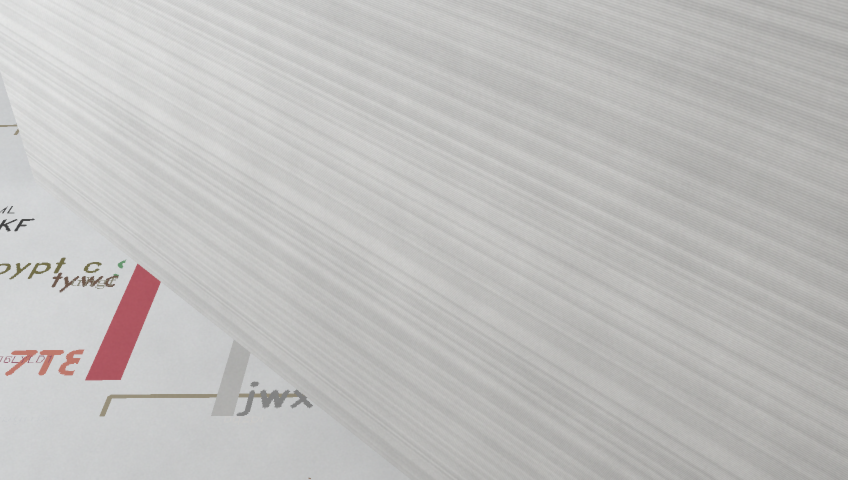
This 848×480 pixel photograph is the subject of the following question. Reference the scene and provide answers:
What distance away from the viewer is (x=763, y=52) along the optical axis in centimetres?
15.6

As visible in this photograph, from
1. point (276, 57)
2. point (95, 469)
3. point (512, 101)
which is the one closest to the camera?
point (512, 101)

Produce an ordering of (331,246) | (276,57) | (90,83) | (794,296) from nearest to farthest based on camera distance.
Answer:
(794,296)
(276,57)
(331,246)
(90,83)

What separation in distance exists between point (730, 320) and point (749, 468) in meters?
0.032

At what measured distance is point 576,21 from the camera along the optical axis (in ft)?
0.592

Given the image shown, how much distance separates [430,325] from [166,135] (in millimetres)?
118

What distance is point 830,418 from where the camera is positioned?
177mm

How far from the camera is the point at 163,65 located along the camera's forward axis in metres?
0.309

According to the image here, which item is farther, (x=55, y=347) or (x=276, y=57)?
(x=55, y=347)

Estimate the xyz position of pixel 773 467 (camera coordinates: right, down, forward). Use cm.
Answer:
(6.3, 4.1, 19.2)

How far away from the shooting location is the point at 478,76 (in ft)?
0.675

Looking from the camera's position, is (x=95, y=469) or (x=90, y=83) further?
(x=90, y=83)

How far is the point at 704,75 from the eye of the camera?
165mm

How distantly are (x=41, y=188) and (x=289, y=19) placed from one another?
9.48 inches

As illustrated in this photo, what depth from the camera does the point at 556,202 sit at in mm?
205

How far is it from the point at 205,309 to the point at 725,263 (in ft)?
0.749

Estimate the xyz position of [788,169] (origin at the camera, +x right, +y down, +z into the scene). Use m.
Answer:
(0.055, -0.011, 0.161)

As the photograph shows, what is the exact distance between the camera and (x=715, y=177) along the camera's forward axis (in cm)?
17.3

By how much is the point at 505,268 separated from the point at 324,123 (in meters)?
0.061

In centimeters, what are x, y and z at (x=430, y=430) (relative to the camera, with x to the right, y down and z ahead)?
(0.2, 5.0, 28.4)

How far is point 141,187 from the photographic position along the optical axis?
364 mm

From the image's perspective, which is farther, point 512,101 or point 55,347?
point 55,347
